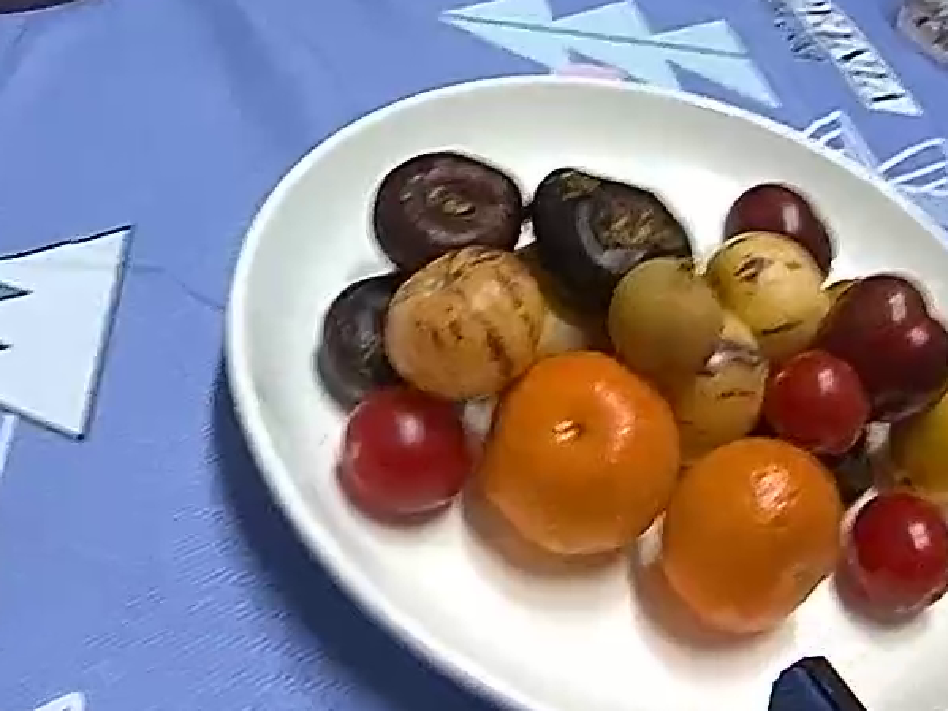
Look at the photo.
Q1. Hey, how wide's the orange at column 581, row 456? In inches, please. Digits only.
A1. 1.8

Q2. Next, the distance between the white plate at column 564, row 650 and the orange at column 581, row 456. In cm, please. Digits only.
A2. 4.7

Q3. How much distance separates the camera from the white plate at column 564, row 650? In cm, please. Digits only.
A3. 22.5

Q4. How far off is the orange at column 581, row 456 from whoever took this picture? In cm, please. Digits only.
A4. 22.0

